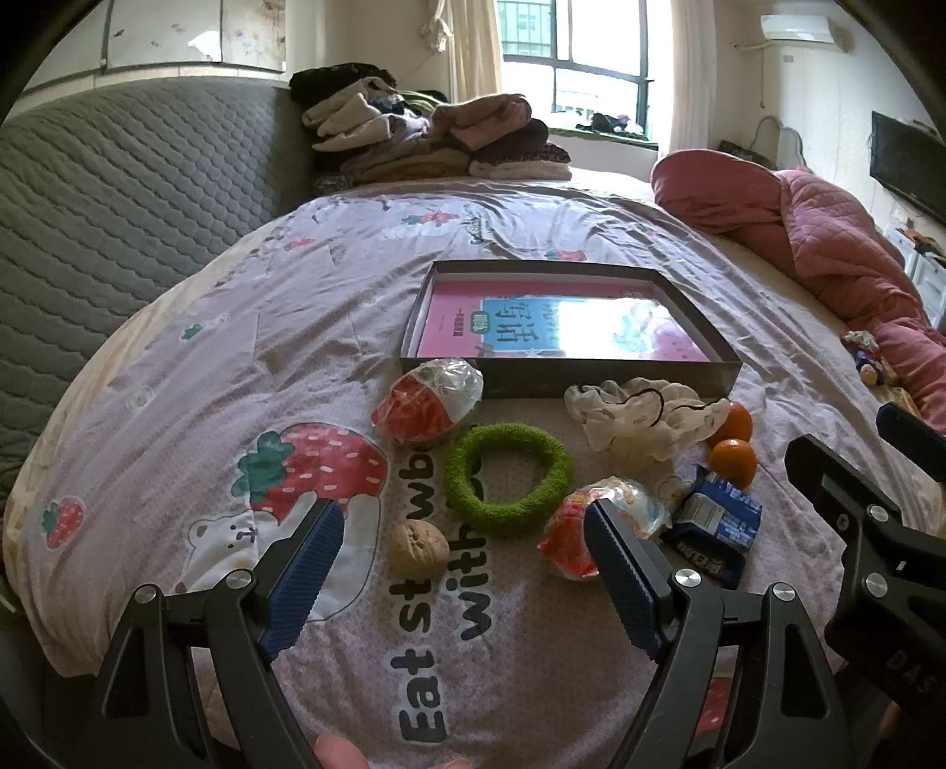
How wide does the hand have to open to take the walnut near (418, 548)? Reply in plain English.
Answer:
I'd estimate 3.1 cm.
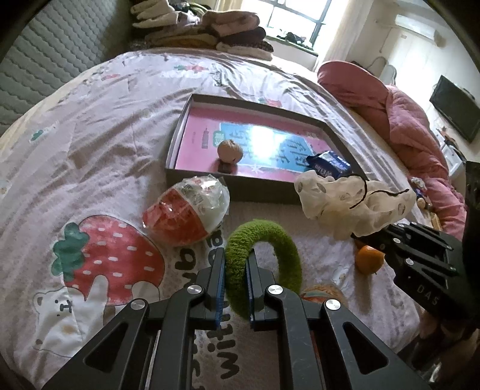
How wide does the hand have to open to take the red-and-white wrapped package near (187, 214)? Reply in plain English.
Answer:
I'd estimate 4.9 cm.
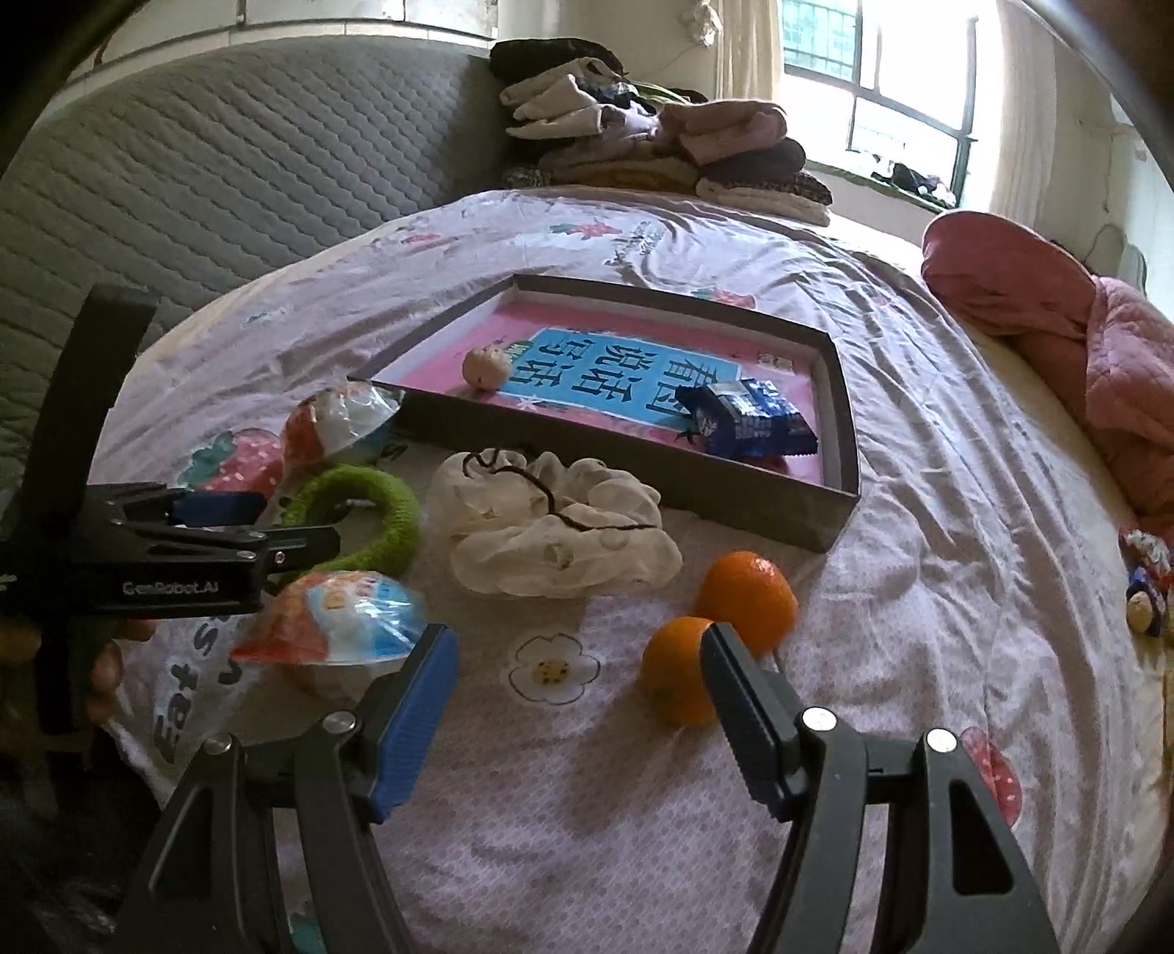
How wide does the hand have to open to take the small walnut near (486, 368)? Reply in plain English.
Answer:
I'd estimate 3.2 cm.
